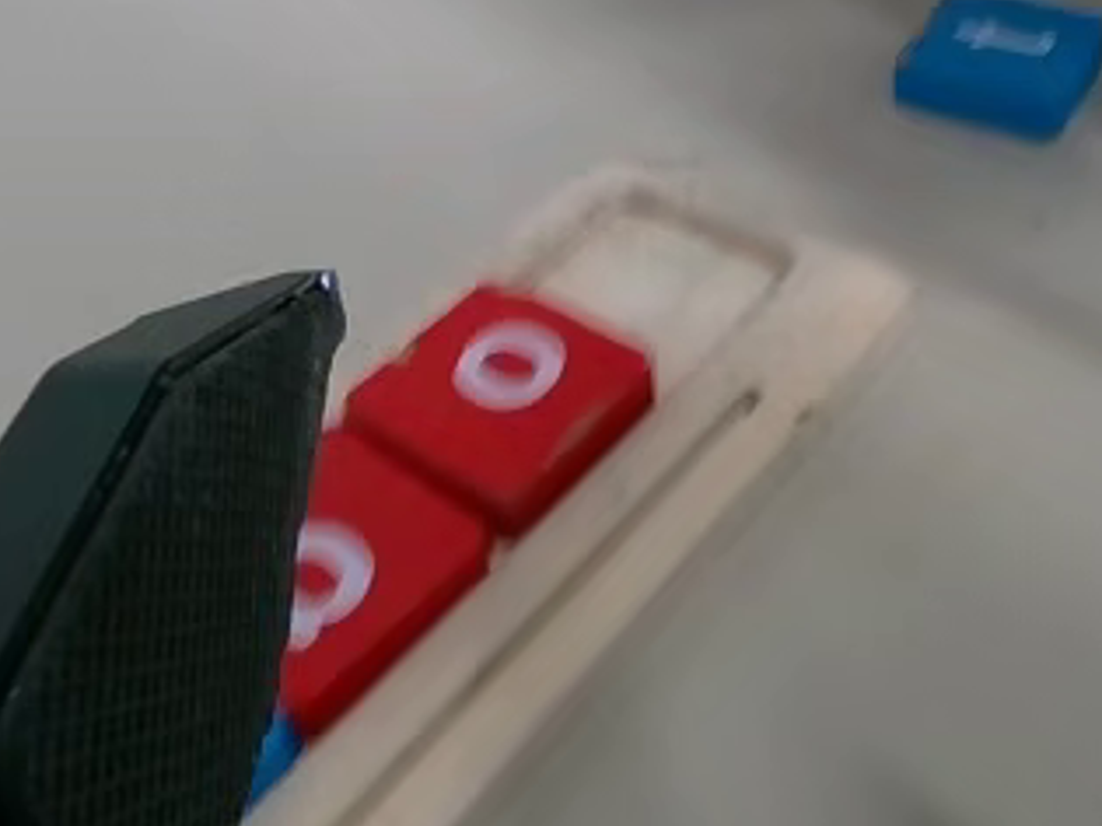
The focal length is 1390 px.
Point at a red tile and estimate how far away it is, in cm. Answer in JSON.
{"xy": [323, 579], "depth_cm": 15.6}
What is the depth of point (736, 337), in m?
0.195
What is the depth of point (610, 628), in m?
0.159
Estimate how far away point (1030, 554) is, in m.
0.166
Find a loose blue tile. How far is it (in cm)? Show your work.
Pixel: (1005, 61)
Endpoints: (909, 44), (1095, 81)
Size in the image = √((1095 - 909)² + (81 - 44)²) = 190 px
True size ≈ 3.1 cm
Distance = focal length × true size / size in the image = 1390 × 3.1 / 190 = 22.7 cm
